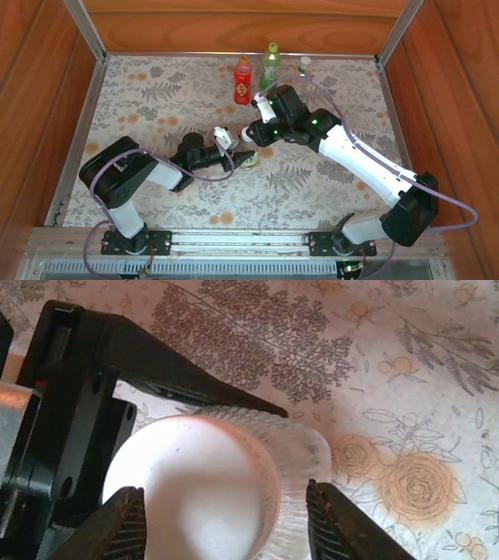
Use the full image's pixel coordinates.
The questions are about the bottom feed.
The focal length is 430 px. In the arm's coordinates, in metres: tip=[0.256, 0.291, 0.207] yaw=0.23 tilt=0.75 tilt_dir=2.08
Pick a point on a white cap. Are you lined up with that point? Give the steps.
White cap: at (200, 507)
Going straight down, the gripper lands at: (227, 506)
Gap right in the image ≈ -0.005 m
Gap up in the image ≈ 0.000 m
Image right, in the arm's axes = (cos(yaw), sin(yaw)) = (cos(0.23), sin(0.23)) = (0.974, 0.228)
Image up, in the arm's axes = (-sin(yaw), cos(yaw)) = (-0.228, 0.974)
Move = gap right * image right + gap up * image up = -0.005 * (0.974, 0.228) + 0.000 * (-0.228, 0.974) = (-0.005, -0.001) m
Target = tip + move = (0.256, 0.291) + (-0.005, -0.001) = (0.251, 0.290) m
Distance to move = sqrt((-0.005)^2 + (-0.001)^2) = 0.005 m
Lined up (within 0.02 m)? 0.005 < 0.02, so yes
